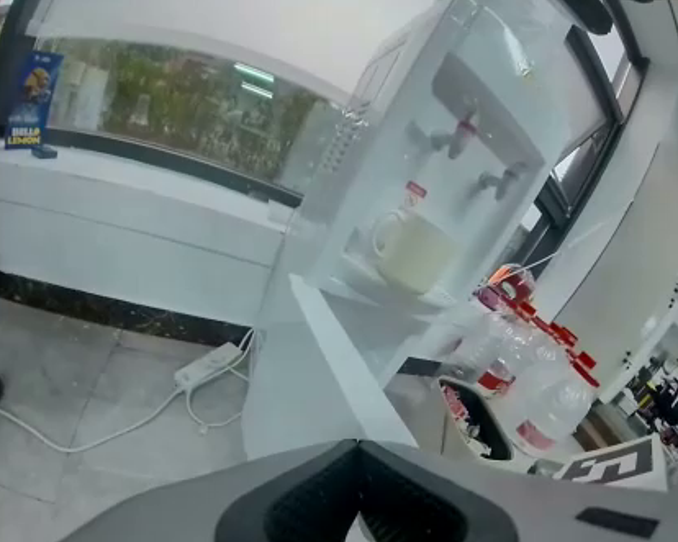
Is the surface at column 190, row 379 nearer to the camera than the surface at column 433, row 310, or the other way round?
the surface at column 433, row 310
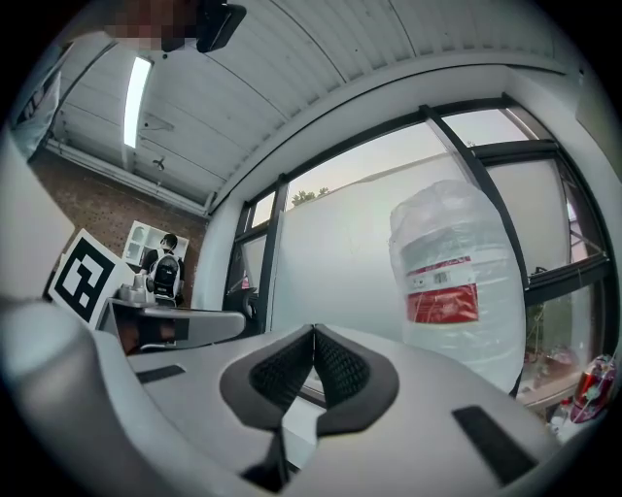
Is the surface at column 267, row 293 nearer to the camera than the surface at column 199, row 288, or the other way round?
the surface at column 267, row 293
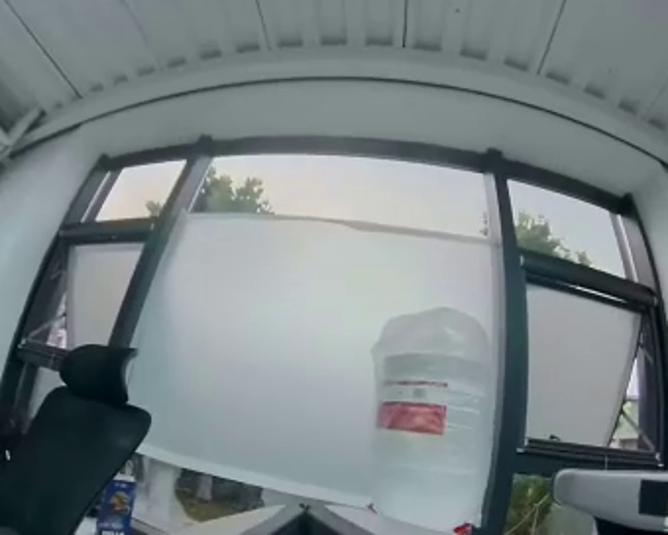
Is the surface at column 362, row 264 nearer to the camera than the surface at column 73, row 355, or the other way round?
the surface at column 73, row 355
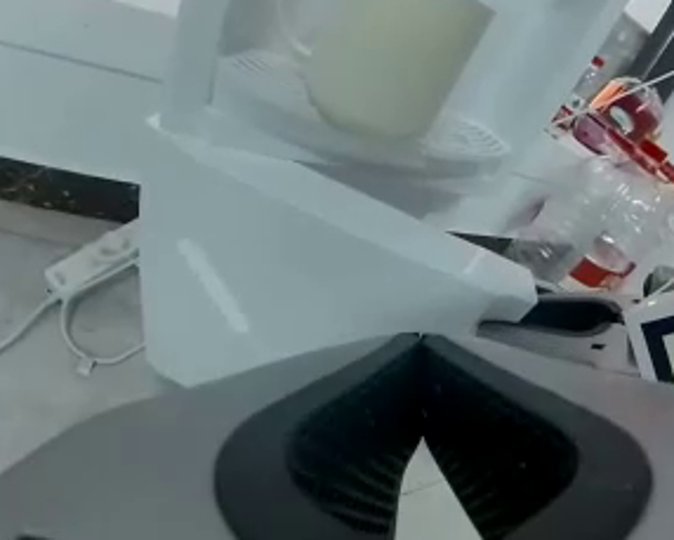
Is the surface at column 630, row 159 nearer to the camera than the surface at column 366, row 53, or the other way round?
the surface at column 366, row 53
